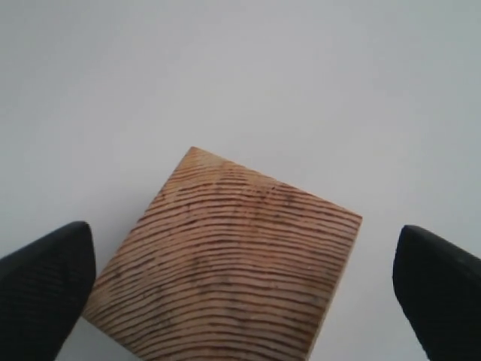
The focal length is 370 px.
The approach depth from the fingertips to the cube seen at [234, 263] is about 12 millimeters.
